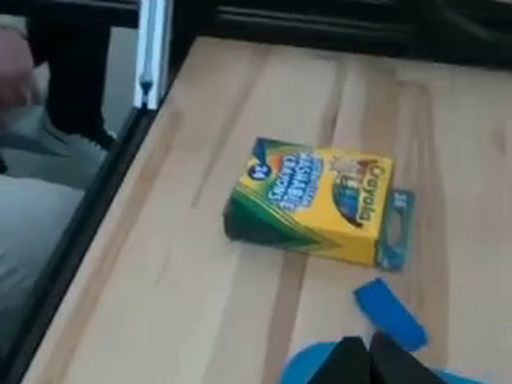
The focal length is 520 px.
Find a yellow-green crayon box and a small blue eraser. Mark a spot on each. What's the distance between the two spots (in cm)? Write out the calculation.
Yellow-green crayon box: at (316, 203), depth ~ 32.9 cm
Small blue eraser: at (378, 302), depth ~ 32.1 cm
Gap across the image ~ 7.2 cm
Depth gap = 32.9 - 32.1 = 0.8 cm
Straight-line distance = sqrt(gap across the image**2 + depth gap**2) = sqrt(7.2**2 + 0.8**2) = 7.2 cm
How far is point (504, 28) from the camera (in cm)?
48.5
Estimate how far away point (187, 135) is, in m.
0.407
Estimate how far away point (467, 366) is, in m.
0.302
